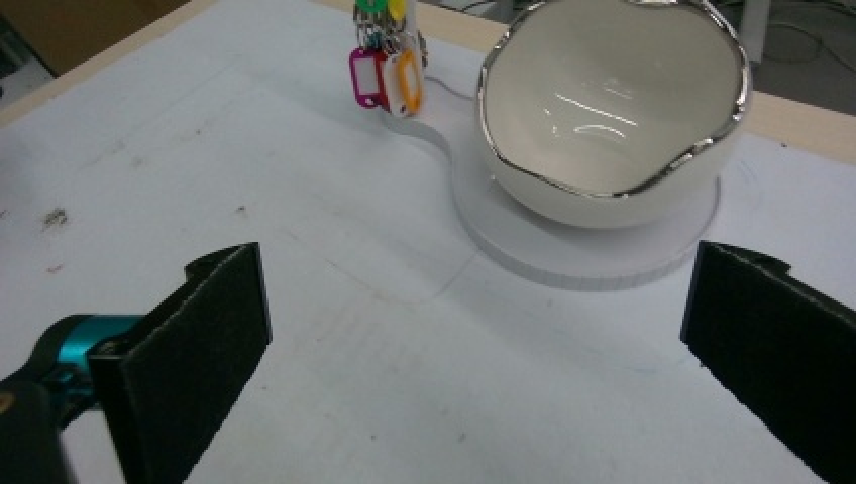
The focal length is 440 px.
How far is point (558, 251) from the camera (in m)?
0.253
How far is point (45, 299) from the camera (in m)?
0.297
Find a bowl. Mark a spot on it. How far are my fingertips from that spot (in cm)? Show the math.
Where the fingertips would meet: pixel (462, 267), depth ≈ 11.2 cm
Bowl: pixel (616, 81), depth ≈ 26.6 cm
Ahead = object depth - fingertip depth = 26.6 - 11.2 = 15.4 cm
Right of the fingertips ≈ 10.6 cm
Down from the fingertips ≈ -10.4 cm
Distance = √(ahead² + right² + down²) = √(15.4² + 10.6² + (-10.4)²) = 21.4 cm
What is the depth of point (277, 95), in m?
0.400
